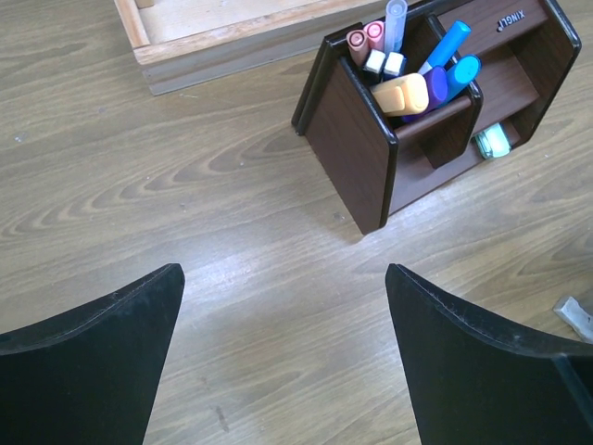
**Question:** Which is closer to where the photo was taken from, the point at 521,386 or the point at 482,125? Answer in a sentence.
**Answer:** Of the point at 521,386 and the point at 482,125, the shallower in depth is the point at 521,386.

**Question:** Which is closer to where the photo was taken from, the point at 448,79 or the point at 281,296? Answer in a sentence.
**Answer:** Of the point at 448,79 and the point at 281,296, the shallower in depth is the point at 448,79.

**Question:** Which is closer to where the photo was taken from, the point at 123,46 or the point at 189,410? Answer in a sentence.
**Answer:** Of the point at 123,46 and the point at 189,410, the shallower in depth is the point at 189,410.

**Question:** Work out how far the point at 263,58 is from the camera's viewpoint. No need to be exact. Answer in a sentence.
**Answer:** The picture puts the point at 263,58 at a depth of 38cm.

